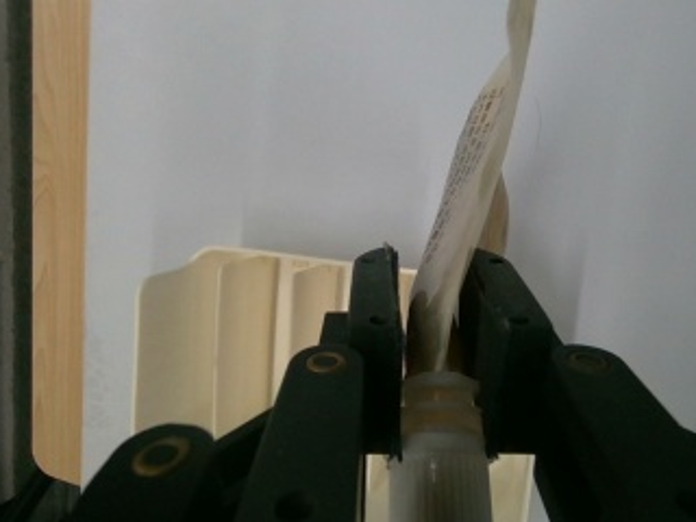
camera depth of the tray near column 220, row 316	0.322 metres
